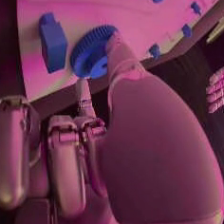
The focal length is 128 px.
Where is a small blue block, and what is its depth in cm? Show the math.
Position in the image: (52, 41)
Opposite edges: (49, 12), (57, 70)
Apparent size = sqrt((57 - 49)^2 + (70 - 12)^2) = 59 px
Physical size ≈ 3.1 cm
Distance from the camera = focal length * physical size / apparent size = 128 * 3.1 / 59 = 6.7 cm
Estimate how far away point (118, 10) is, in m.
0.106
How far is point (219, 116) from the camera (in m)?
1.605
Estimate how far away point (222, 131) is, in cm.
153.7
